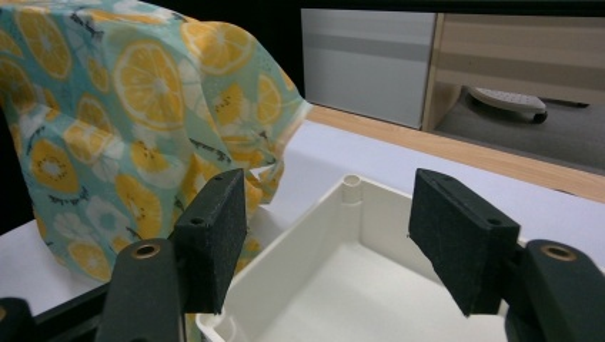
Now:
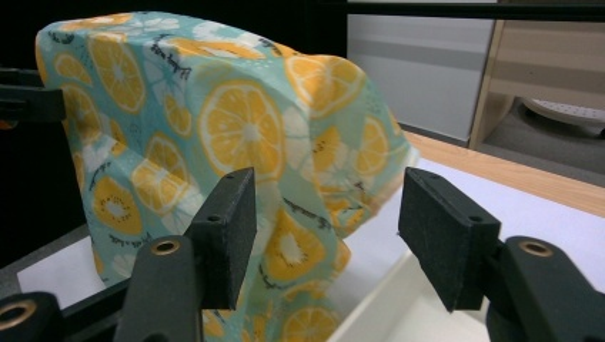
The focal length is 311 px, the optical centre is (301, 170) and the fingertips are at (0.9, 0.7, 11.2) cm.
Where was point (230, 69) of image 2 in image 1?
[135, 30]
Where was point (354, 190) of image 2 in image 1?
[260, 139]
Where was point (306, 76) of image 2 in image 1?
[198, 36]
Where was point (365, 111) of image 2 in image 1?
[258, 69]
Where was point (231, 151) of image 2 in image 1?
[144, 101]
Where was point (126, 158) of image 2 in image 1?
[59, 121]
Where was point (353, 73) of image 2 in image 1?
[244, 37]
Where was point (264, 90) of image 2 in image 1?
[163, 47]
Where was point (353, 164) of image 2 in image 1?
[255, 116]
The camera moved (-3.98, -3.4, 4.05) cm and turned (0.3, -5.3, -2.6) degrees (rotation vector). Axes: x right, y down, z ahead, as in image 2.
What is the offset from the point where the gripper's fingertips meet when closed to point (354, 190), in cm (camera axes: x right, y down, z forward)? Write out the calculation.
Match in image 1: (260, 139)
Lens distortion: small
Corrected for the turn = (260, 139) rotated by (-0.3, 5.3, 2.6) degrees = (290, 140)
Disparity in x = 290 - 354 = -64 px
Pixels from centre = 290 - 301 = -11 px
Depth = (focal length × move right - pixels from centre × move ahead) / disparity = (311 × (-3.98) - (-11) × 4.05) / (-64) = (-1237.78 - (-44.55)) / (-64) = -1193.23 / (-64) = 18.6 cm
Right of the camera = (x - centre x) × depth / focal length = (354 - 301) × 18.6 / 311 = 3.2 cm
Down from the camera = (y - centre y) × depth / focal length = (190 - 170) × 18.6 / 311 = 1.2 cm
From the fingertips = (right, down, depth) - fingertips = (3.2, 1.2, 18.6) - (0.9, 0.7, 11.2) = (2.3, 0.5, 7.4) cm
Between the fingers? no
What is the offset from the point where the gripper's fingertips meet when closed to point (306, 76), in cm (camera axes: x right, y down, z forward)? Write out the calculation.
Match in image 1: (198, 36)
Lens distortion: small
Corrected for the turn = (198, 36) rotated by (-0.3, 5.3, 2.6) degrees = (235, 37)
Disparity in x = 235 - 306 = -71 px
Pixels from centre = 235 - 301 = -66 px
Depth = (focal length × move right - pixels from centre × move ahead) / disparity = (311 × (-3.98) - (-66) × 4.05) / (-71) = (-1237.78 - (-267.3)) / (-71) = -970.48 / (-71) = 13.7 cm
Right of the camera = (x - centre x) × depth / focal length = (306 - 301) × 13.7 / 311 = 0.2 cm
Down from the camera = (y - centre y) × depth / focal length = (76 - 170) × 13.7 / 311 = -4.1 cm
From the fingertips = (right, down, depth) - fingertips = (0.2, -4.1, 13.7) - (0.9, 0.7, 11.2) = (-0.7, -4.8, 2.5) cm
Between the fingers? no
